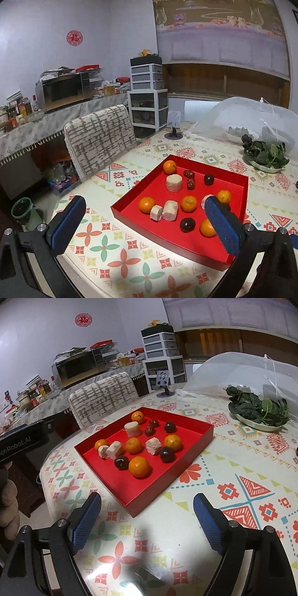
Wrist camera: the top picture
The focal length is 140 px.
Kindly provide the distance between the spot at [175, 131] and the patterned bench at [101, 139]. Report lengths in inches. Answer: The distance is about 13.6 inches.
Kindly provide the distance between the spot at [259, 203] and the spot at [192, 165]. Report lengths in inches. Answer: The distance is about 8.4 inches.
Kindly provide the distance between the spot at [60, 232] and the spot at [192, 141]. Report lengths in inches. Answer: The distance is about 21.7 inches.
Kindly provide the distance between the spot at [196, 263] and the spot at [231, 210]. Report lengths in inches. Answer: The distance is about 5.5 inches.
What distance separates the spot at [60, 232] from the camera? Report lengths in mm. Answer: Looks like 58 millimetres.
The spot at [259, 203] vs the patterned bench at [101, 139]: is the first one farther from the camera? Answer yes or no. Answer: No
